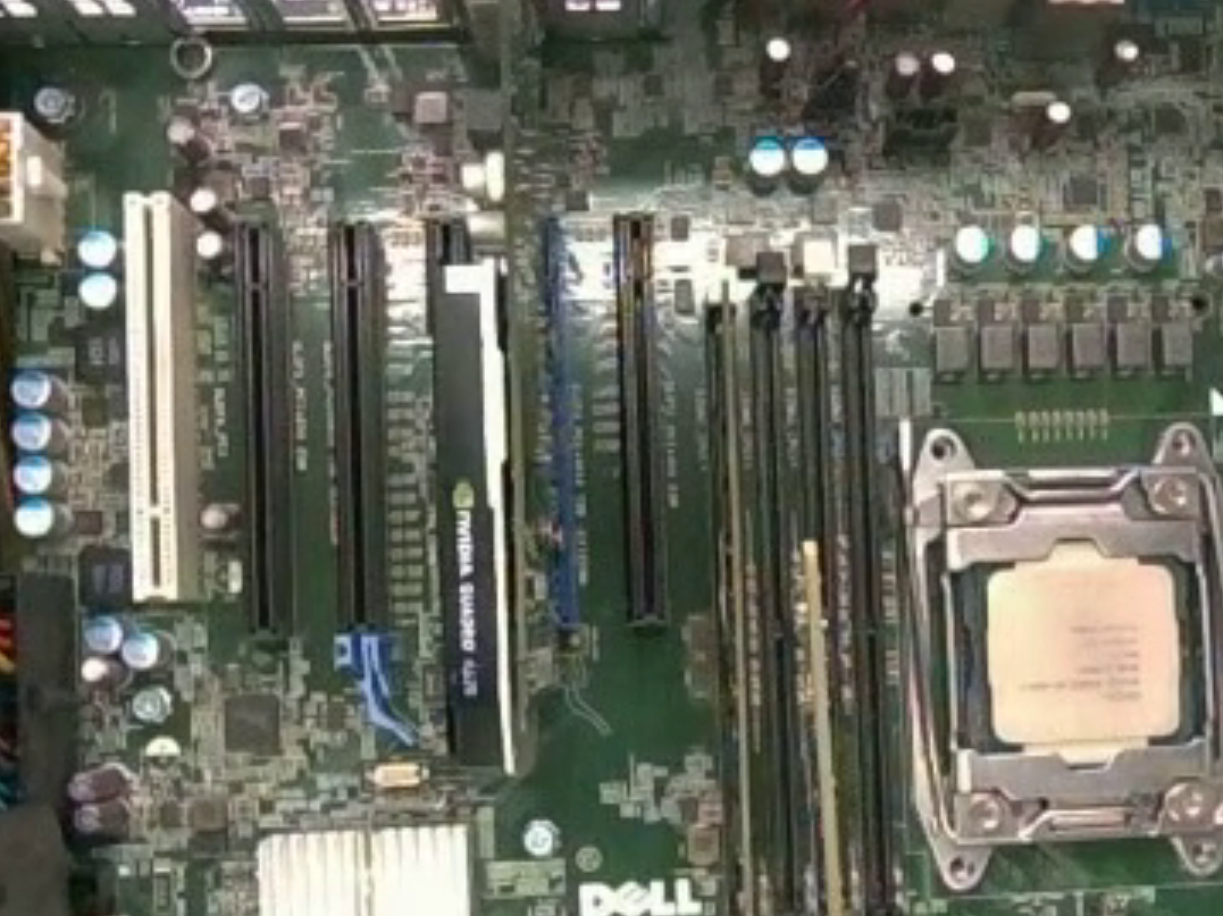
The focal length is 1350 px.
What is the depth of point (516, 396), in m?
0.23
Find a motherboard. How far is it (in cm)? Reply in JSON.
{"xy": [652, 515], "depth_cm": 29.6}
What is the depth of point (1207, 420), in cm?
31.1
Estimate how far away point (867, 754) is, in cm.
29.9
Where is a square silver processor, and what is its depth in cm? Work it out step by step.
Pixel: (1078, 675)
Edges: (1066, 470), (1087, 837)
Size in pixels = √((1087 − 1066)² + (837 − 470)²) = 368 px
Physical size ≈ 8.2 cm
Depth = focal length × physical size ÷ size in pixels = 1350 × 8.2 ÷ 368 = 30.1 cm
